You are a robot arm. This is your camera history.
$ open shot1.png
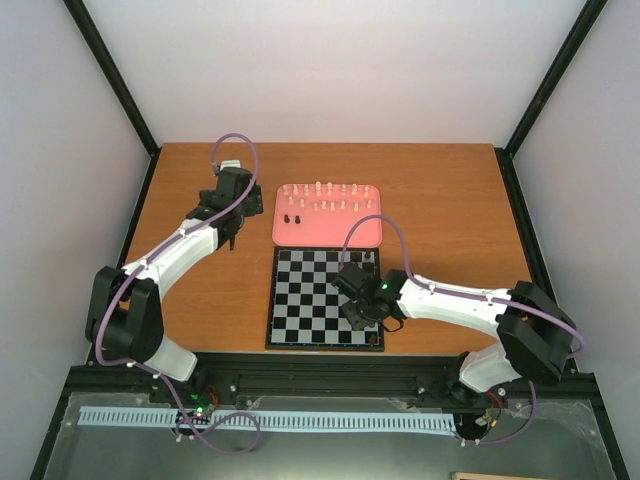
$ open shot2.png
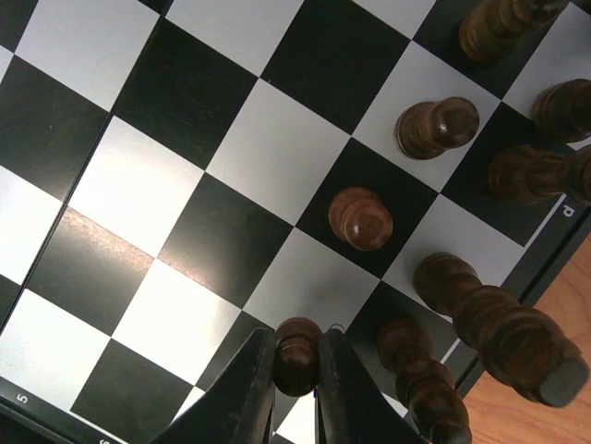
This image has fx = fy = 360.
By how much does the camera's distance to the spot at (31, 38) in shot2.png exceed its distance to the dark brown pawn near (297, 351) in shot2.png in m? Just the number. 0.020
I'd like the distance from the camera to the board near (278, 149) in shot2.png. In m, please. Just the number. 0.107
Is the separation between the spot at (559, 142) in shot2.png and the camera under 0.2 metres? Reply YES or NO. YES
